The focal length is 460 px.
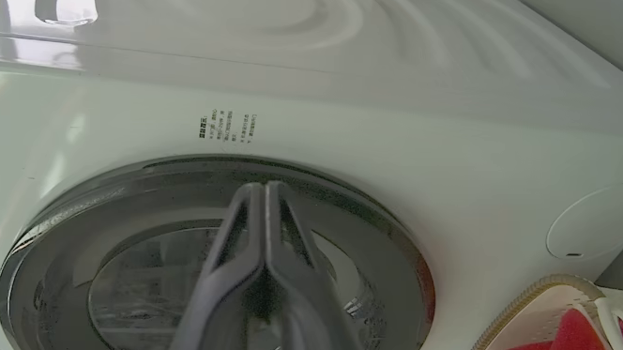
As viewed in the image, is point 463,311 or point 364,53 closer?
point 364,53

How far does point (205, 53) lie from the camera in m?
0.384

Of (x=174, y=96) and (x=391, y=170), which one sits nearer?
(x=174, y=96)

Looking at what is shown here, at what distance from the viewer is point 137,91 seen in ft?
1.125

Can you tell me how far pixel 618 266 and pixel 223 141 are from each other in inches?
18.81

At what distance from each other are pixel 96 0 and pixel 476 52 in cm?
40.1

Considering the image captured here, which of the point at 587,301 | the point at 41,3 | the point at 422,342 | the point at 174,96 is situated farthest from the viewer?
the point at 422,342

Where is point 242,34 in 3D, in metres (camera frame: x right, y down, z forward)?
(-0.066, -0.135, 0.427)

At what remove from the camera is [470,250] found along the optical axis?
1.663 ft

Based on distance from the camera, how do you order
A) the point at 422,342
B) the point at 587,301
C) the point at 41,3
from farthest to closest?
the point at 422,342 > the point at 587,301 > the point at 41,3

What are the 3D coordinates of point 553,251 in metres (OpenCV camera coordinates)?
(0.246, 0.076, 0.523)

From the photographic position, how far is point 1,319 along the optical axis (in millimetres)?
447

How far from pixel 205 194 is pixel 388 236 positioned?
0.172 m

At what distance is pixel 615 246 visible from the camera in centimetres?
53.2

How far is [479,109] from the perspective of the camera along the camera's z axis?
407 mm

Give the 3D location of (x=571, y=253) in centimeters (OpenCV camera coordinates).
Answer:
(26.7, 7.9, 52.9)

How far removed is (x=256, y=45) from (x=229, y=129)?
3.59 inches

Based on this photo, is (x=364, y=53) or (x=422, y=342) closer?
(x=364, y=53)

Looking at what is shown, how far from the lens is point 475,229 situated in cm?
48.8

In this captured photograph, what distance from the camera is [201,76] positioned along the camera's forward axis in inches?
14.18

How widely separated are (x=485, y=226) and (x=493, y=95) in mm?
134

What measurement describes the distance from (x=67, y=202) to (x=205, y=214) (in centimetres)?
12.2

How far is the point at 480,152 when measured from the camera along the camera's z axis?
425mm
